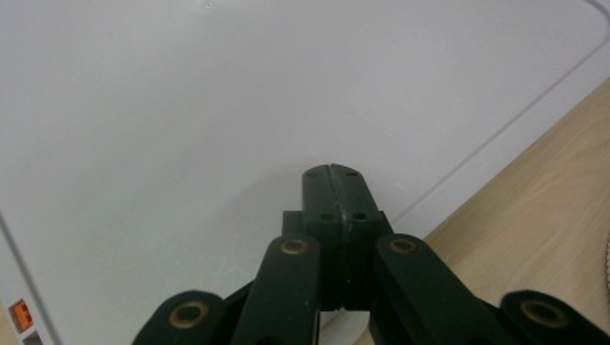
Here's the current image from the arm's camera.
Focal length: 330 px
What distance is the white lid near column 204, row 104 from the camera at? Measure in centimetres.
13.3 cm.
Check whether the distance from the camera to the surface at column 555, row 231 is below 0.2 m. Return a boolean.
False
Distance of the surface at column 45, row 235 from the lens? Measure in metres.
0.118 m.
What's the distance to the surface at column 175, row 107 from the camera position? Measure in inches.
5.2 in.
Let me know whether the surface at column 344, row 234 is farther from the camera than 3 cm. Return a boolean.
True
